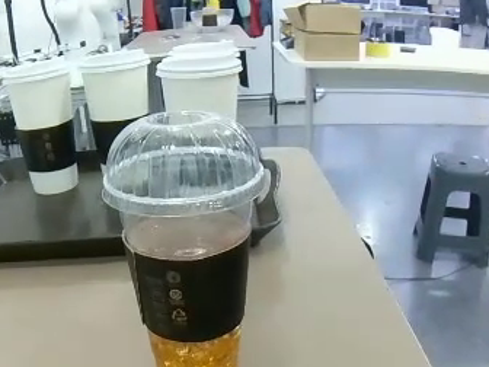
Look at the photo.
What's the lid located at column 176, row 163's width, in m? 0.084 m
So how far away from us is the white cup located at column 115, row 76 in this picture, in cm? 58.8 cm
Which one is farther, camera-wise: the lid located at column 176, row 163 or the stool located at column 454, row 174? the stool
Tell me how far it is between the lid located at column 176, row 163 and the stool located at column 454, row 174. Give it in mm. 2009 mm
